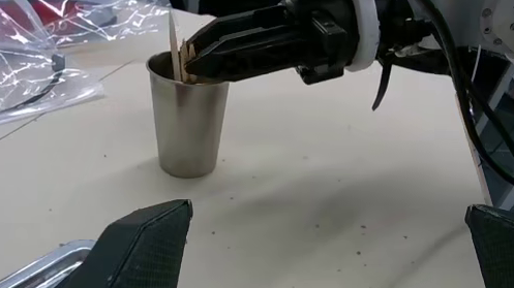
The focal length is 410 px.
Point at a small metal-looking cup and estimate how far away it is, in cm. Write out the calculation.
Position in the image: (188, 109)
Endpoints: (154, 118), (224, 109)
Apparent size = sqrt((224 - 154)^2 + (118 - 109)^2) = 71 px
Physical size ≈ 5.4 cm
Distance from the camera = focal length * physical size / apparent size = 410 * 5.4 / 71 = 31.2 cm
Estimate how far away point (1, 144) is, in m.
0.336
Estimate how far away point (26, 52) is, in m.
0.400
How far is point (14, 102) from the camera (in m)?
0.370
